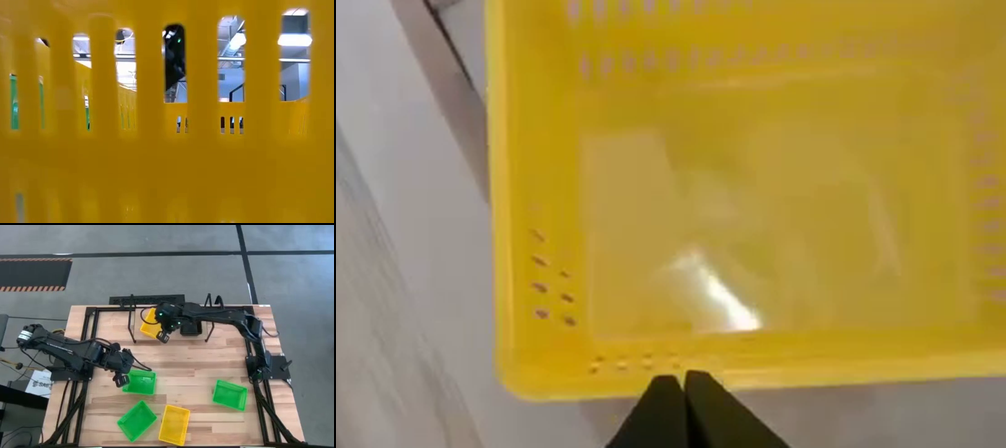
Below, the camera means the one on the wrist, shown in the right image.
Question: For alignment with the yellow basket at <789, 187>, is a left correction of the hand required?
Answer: no

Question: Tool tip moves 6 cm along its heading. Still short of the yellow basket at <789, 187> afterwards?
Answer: yes

